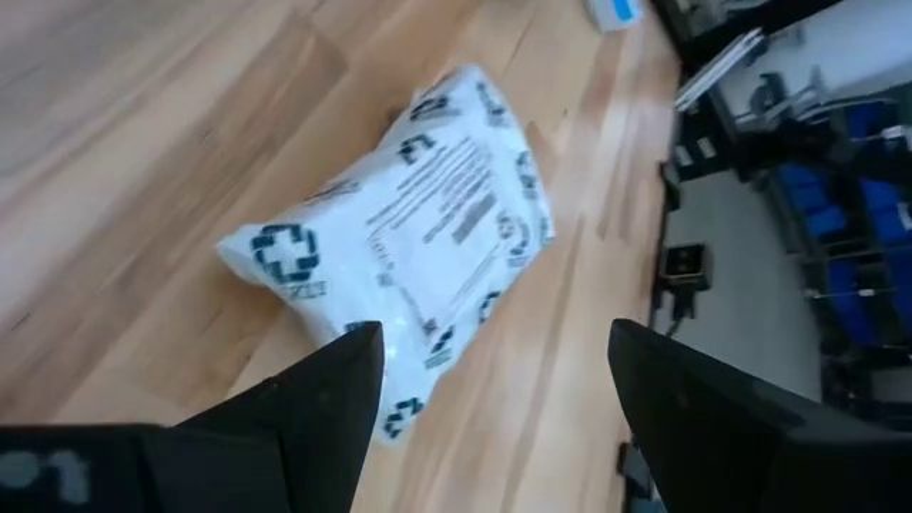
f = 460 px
- I need to line up with the packet near (399,242). How far sideways?
Options: right: 3.6 cm | left: 3.6 cm
- left: 3.6 cm
